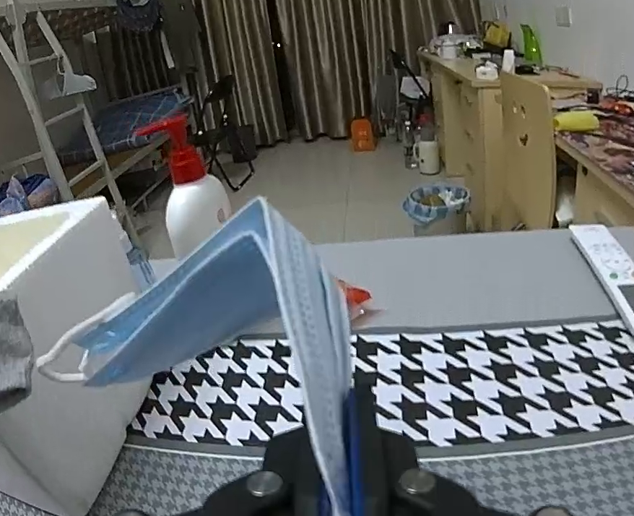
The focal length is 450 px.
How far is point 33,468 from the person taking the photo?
0.198 metres

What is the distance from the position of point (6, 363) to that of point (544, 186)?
3.361 ft

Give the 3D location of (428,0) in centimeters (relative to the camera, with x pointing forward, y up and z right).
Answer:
(301.6, 205.9, 85.5)

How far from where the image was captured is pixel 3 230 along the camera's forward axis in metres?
0.308

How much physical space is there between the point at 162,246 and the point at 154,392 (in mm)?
2139

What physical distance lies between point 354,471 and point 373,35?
3.646 m

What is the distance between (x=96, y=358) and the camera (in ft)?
0.464

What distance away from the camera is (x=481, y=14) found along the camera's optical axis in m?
2.924

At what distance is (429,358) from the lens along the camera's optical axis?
1.071 feet

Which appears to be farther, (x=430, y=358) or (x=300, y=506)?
(x=430, y=358)

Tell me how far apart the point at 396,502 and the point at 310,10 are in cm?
366.7

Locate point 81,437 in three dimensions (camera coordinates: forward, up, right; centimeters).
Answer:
(24.3, -11.4, -15.6)

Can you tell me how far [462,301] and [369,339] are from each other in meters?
0.095

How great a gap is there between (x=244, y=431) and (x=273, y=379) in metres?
0.053

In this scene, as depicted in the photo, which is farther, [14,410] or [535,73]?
[535,73]

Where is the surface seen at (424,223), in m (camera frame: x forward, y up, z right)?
(1.645, 0.132, 0.408)

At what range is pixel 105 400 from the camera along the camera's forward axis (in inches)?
10.84

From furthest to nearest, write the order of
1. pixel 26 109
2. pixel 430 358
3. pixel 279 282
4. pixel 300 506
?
1. pixel 26 109
2. pixel 430 358
3. pixel 279 282
4. pixel 300 506

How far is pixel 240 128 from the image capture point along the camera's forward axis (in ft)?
10.534

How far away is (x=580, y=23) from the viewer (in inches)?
57.10

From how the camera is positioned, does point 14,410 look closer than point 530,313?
Yes

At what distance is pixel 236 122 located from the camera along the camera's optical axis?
3.398m

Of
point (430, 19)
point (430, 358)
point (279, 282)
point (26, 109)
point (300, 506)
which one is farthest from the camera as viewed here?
point (430, 19)
